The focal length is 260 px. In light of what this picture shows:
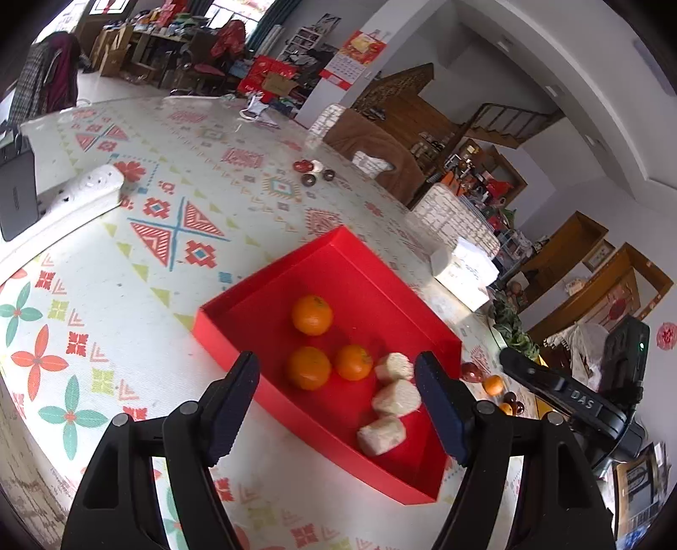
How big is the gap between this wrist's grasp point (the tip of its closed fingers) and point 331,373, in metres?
0.10

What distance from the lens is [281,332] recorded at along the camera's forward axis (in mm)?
217

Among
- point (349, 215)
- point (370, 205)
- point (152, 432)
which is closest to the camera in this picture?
point (152, 432)

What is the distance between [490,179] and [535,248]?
4.992 ft

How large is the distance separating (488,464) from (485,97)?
5.51m

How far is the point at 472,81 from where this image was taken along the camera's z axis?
3256mm

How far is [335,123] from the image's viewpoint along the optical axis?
2.792 ft

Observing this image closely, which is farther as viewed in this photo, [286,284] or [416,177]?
[416,177]

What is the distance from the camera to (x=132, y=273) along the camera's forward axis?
0.16 metres

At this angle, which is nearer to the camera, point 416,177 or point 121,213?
point 121,213

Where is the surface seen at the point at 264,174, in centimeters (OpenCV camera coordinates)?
(-11.8, -17.9, 38.2)

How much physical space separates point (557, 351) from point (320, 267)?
213.0 cm

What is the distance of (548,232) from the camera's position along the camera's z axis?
3.19 m

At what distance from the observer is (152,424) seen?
6.1cm

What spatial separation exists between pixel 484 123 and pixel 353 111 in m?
4.44

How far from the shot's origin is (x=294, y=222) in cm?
34.1

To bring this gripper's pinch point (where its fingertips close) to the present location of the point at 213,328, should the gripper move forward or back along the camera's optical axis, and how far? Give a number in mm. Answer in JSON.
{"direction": "forward", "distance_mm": 19}

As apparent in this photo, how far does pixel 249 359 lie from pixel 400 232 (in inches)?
20.43

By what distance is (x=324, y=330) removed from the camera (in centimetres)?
22.4

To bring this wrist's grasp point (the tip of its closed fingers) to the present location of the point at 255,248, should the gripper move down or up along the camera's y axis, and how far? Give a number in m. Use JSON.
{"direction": "up", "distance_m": 0.074}

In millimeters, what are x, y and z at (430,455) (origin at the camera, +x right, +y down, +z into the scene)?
(90, 165, 201)

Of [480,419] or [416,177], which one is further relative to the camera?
[416,177]

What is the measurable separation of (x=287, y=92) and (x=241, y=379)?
2.85 meters

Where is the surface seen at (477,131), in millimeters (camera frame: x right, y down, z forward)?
(2567, -2826, 3662)

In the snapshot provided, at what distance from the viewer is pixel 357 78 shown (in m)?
1.90

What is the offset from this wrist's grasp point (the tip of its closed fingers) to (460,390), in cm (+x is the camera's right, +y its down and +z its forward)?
(4.4, 0.3, -5.0)

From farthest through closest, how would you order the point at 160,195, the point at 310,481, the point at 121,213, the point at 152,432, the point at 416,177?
the point at 416,177 > the point at 160,195 > the point at 121,213 > the point at 310,481 > the point at 152,432
